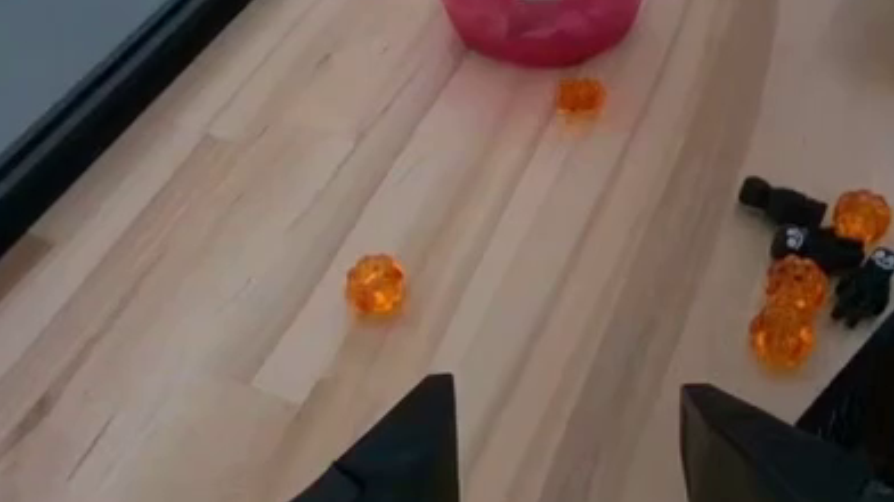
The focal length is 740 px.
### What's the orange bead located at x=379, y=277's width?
Width-wise, the orange bead located at x=379, y=277 comes in at 21 mm.

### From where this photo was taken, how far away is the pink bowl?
From the lens, the pink bowl is about 345 mm away.

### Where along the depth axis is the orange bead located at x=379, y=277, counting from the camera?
The z-distance from the camera to the orange bead located at x=379, y=277 is 283 mm.

